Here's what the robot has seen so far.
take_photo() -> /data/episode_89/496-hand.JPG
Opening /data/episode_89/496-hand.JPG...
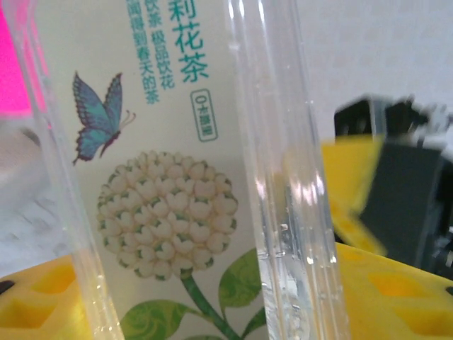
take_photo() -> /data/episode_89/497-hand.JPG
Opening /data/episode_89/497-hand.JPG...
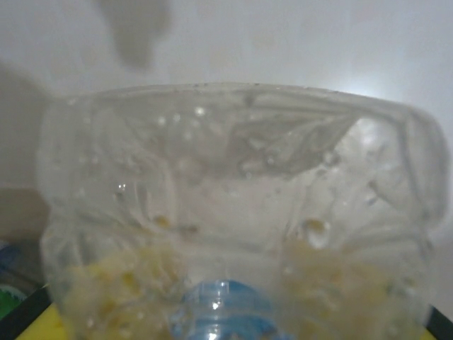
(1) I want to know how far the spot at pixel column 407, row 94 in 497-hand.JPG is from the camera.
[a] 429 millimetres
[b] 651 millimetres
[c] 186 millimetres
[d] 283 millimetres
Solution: [d]
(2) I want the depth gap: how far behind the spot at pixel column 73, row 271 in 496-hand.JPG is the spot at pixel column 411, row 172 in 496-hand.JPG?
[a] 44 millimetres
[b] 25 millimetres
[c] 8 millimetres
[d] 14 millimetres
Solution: [a]
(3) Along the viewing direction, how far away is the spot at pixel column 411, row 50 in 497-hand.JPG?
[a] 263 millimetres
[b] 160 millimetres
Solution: [a]
